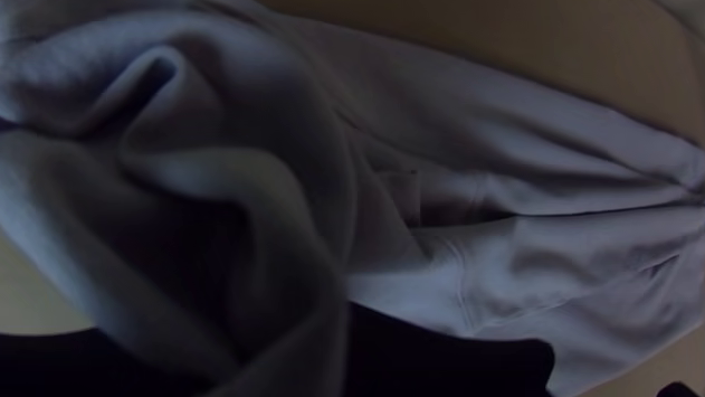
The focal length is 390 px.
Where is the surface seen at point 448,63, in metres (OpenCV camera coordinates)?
(0.049, -0.064, 0.178)

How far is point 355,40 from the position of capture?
167 millimetres

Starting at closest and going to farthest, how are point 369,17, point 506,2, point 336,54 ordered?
point 336,54 < point 369,17 < point 506,2

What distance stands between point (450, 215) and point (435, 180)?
0.059 ft

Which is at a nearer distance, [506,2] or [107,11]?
[107,11]

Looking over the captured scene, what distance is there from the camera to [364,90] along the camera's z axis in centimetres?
16.6

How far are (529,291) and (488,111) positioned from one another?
0.092 metres

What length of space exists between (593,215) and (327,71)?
17.5cm

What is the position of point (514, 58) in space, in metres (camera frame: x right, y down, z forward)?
(0.110, -0.088, 0.226)

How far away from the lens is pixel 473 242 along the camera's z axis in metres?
0.166

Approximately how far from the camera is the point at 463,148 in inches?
6.99

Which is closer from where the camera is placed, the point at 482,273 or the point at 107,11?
the point at 107,11

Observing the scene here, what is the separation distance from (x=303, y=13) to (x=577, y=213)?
0.187 m

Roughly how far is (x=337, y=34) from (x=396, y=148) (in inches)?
2.30

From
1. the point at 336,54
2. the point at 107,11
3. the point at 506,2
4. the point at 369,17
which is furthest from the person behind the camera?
the point at 506,2

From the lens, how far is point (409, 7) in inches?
8.13

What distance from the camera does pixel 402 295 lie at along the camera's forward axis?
0.517ft

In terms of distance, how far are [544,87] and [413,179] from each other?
0.116m

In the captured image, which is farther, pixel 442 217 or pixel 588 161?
pixel 588 161

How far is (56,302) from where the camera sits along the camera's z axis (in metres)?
0.142

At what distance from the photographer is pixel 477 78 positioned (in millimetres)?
182

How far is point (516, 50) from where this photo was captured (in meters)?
0.228

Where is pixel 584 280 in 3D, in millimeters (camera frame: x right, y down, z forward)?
(140, 47, 194)
